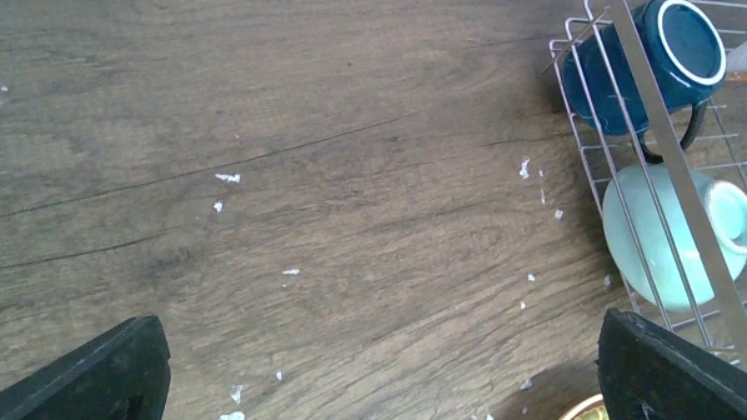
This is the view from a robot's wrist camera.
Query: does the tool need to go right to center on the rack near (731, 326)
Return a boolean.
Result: true
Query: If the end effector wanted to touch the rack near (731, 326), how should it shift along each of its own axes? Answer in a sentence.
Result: The hand-frame displacement from the fingertips to the rack near (731, 326) is 20.8 centimetres to the right, 13.6 centimetres down and 14.9 centimetres forward.
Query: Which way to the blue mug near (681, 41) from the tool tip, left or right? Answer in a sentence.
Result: To center on the blue mug near (681, 41), the arm must translate right.
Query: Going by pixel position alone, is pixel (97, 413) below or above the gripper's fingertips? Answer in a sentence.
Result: Pixel (97, 413) appears below the gripper's fingertips in the image.
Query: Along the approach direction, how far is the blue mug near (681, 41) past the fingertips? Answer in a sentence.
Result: The blue mug near (681, 41) lies ahead of the gripper tips, along the gripper axis, by 28.6 centimetres.
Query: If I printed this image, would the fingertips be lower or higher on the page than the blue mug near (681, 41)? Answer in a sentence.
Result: The fingertips are lower in the image.
